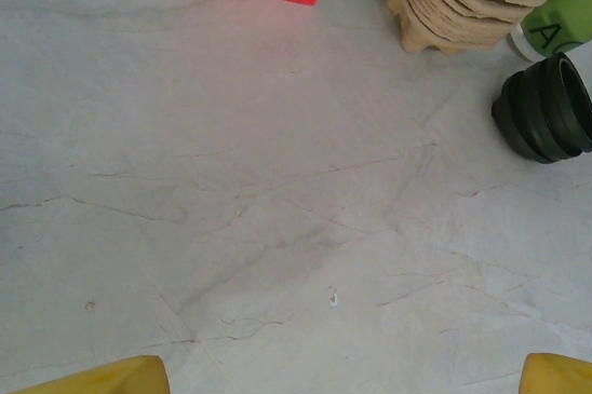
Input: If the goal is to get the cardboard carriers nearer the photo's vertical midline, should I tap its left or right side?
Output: right
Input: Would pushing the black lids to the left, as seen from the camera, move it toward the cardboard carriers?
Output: yes
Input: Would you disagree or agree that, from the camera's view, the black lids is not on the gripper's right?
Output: disagree
